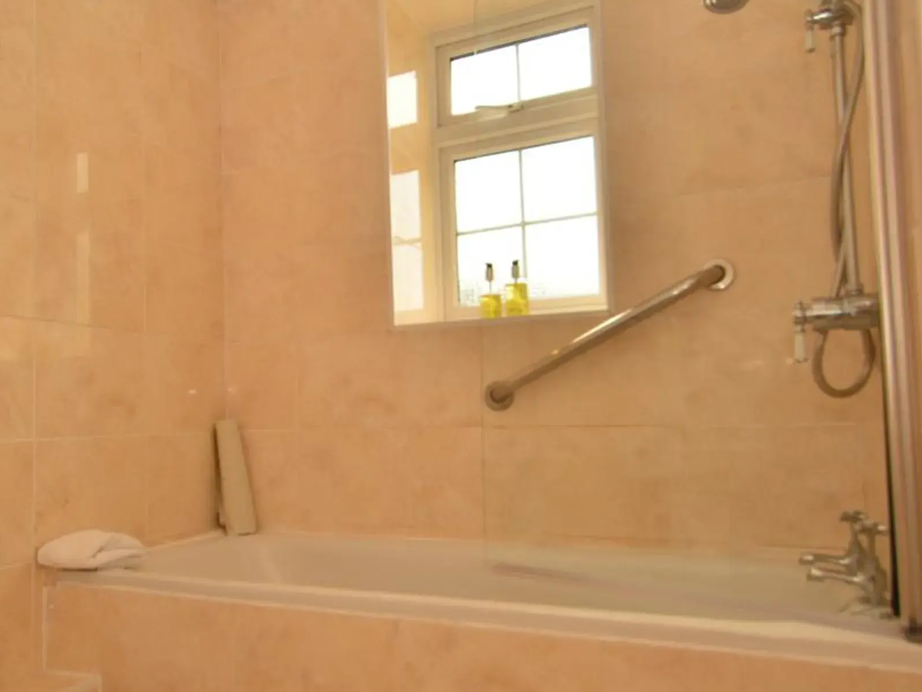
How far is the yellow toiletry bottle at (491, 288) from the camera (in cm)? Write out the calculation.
Edges: (491, 263), (491, 319)
True size ≈ 15.8 cm
Apparent size = 319 - 263 = 56 px
Focal length ≈ 710 px
Depth = focal length · true size / apparent size = 710 · 15.8 / 56 = 200.3 cm
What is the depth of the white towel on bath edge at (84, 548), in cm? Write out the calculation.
Edges: (37, 550), (146, 550)
True size ≈ 26.5 cm
Apparent size = 146 - 37 = 109 px
Depth = focal length · true size / apparent size = 710 · 26.5 / 109 = 172.6 cm
